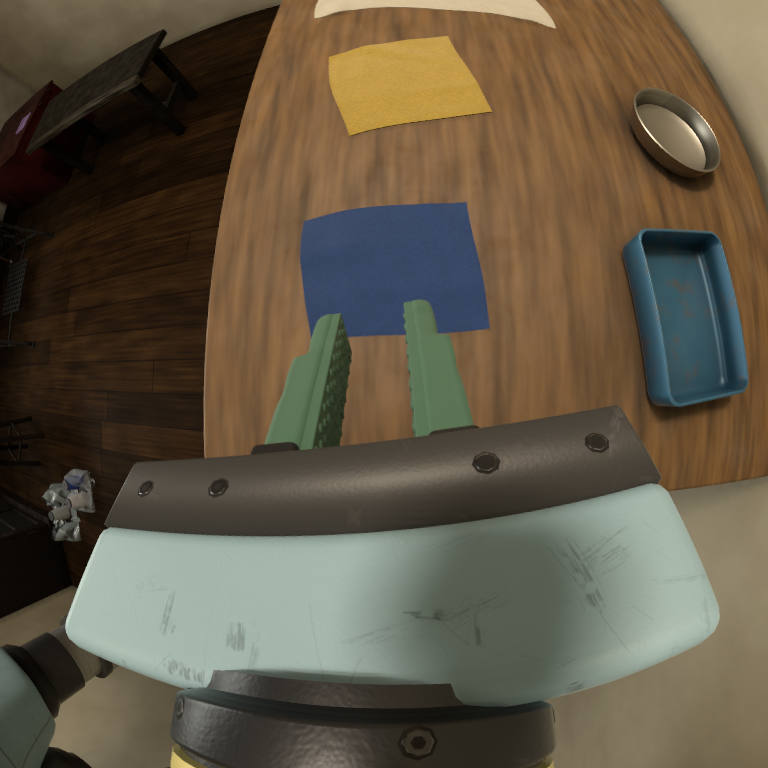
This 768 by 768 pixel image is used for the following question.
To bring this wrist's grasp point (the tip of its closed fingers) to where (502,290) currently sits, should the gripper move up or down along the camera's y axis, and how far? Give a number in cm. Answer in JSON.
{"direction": "up", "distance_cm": 4.9}

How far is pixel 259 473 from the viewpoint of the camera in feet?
0.219

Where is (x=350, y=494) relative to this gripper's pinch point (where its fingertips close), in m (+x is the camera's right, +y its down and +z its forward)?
(-0.003, 0.042, -0.091)

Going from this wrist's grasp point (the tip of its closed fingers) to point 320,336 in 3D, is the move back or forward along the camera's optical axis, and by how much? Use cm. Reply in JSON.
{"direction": "back", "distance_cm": 1.9}

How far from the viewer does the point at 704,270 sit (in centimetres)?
23.6

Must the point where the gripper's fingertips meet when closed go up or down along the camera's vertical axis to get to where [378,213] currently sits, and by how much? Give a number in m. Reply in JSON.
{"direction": "up", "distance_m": 0.118}

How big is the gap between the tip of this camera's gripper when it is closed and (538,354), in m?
0.165

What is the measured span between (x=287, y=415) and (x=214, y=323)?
0.803 ft

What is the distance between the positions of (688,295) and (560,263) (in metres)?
0.130

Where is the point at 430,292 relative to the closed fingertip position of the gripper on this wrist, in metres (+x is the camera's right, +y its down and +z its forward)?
(0.038, -0.047, 0.122)

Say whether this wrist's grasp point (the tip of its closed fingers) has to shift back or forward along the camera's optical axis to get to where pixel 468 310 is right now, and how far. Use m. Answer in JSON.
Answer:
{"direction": "forward", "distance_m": 0.119}

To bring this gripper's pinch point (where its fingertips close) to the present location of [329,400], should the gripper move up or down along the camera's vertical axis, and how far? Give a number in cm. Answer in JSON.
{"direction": "down", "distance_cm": 2.8}

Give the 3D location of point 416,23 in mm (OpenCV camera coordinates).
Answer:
(38, -425, 285)

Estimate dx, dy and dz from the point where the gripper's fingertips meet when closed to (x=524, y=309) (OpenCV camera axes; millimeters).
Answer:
(111, -34, 114)

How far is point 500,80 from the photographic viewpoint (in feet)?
0.889

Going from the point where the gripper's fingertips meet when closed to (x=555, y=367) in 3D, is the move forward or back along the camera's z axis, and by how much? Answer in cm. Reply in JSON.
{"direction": "forward", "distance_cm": 11.0}

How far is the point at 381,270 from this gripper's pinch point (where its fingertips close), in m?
0.145

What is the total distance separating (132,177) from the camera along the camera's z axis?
4.193 feet

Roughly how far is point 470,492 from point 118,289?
170.9cm

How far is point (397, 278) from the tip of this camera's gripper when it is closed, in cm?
14.1
